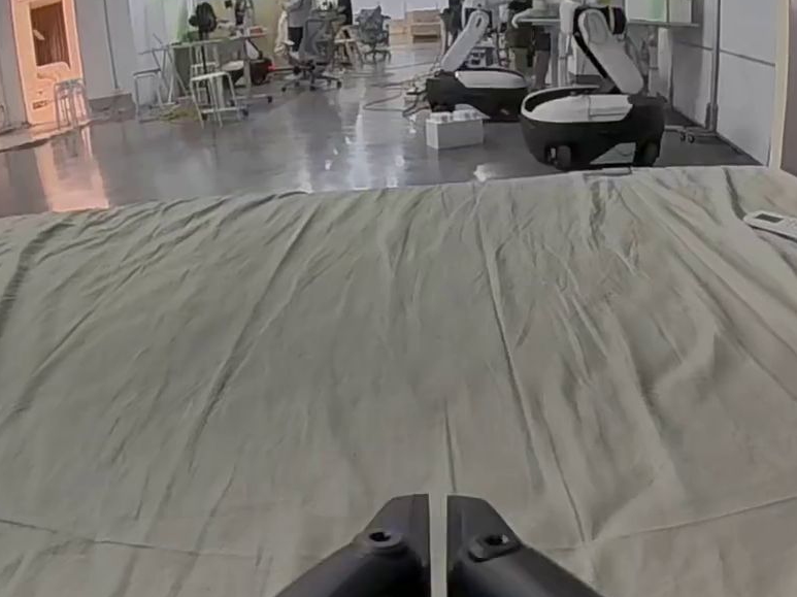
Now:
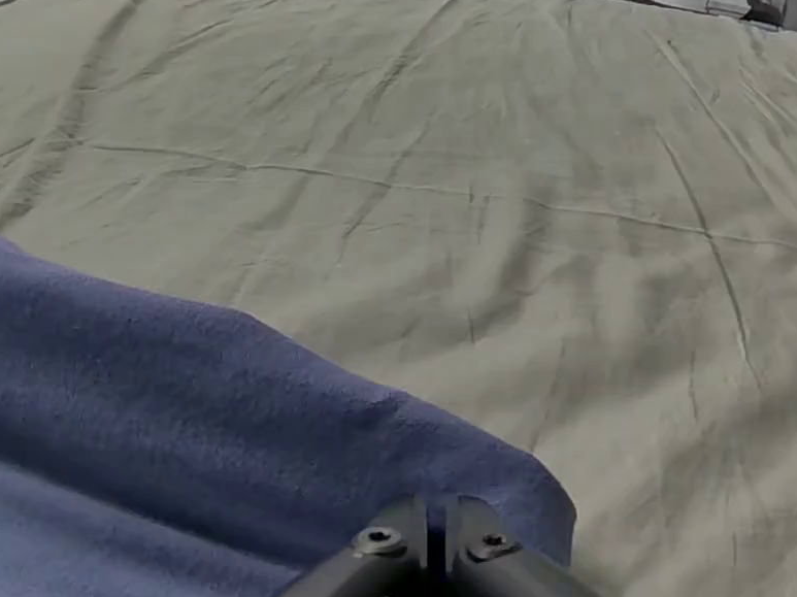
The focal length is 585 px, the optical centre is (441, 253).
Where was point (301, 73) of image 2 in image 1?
[141, 403]
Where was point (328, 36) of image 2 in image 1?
[171, 333]
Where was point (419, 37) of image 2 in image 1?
[250, 321]
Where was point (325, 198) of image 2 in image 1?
[148, 575]
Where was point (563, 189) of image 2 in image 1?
[335, 534]
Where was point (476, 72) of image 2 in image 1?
[292, 371]
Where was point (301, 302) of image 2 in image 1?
out of view
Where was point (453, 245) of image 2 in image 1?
out of view
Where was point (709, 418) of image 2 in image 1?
out of view
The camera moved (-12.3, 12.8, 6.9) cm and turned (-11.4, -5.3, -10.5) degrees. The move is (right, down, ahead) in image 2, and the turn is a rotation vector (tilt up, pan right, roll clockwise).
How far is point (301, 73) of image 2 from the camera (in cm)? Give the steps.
Same point in image 1: (141, 403)
Lens distortion: too large to triangulate
Depth ≈ 43.0 cm
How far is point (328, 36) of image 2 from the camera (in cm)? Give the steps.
Same point in image 1: (171, 333)
Lens distortion: too large to triangulate
Depth ≈ 53.5 cm
